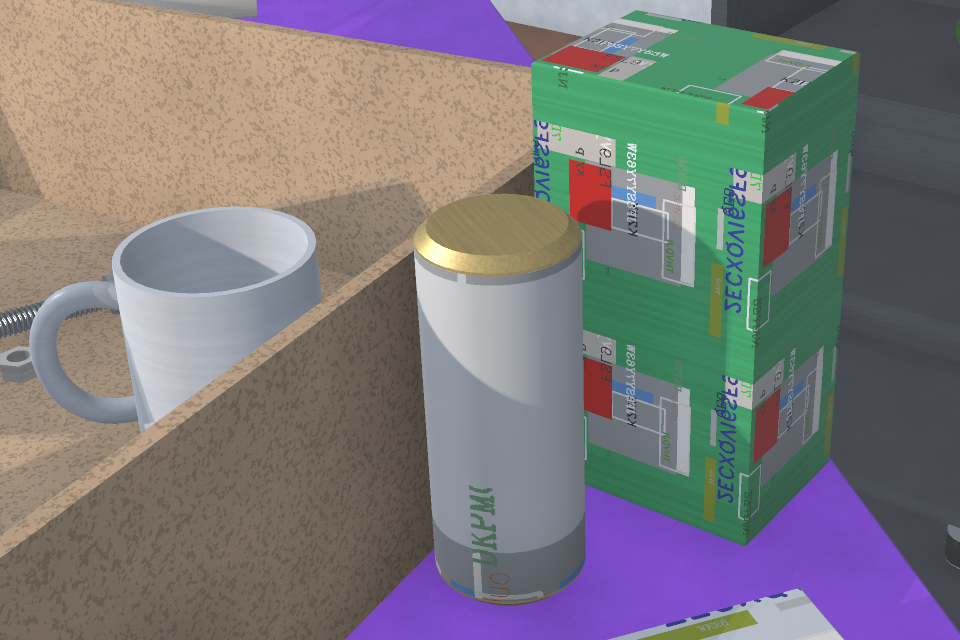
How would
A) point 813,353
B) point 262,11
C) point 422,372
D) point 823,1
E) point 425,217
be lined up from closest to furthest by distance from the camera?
point 422,372
point 813,353
point 425,217
point 262,11
point 823,1

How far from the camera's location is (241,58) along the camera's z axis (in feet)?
2.42

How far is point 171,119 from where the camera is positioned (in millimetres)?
779

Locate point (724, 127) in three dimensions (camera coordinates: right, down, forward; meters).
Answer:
(0.077, -0.060, 0.502)

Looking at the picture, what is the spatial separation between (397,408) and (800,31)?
48.40 inches

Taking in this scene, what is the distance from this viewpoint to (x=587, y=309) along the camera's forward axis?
1.870 feet

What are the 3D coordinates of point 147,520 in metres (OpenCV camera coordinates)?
(-0.089, 0.054, 0.430)

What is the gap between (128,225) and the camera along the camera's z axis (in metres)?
0.82

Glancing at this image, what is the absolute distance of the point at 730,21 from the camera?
1.56 m

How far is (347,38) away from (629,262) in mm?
220

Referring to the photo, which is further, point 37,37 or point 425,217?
point 37,37

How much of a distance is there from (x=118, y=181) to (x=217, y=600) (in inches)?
15.70

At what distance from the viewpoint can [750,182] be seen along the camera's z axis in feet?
1.66

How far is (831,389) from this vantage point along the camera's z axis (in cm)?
59.6

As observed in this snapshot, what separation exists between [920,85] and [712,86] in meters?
1.07

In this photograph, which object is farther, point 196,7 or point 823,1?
point 823,1

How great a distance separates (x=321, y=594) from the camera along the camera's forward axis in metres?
0.52
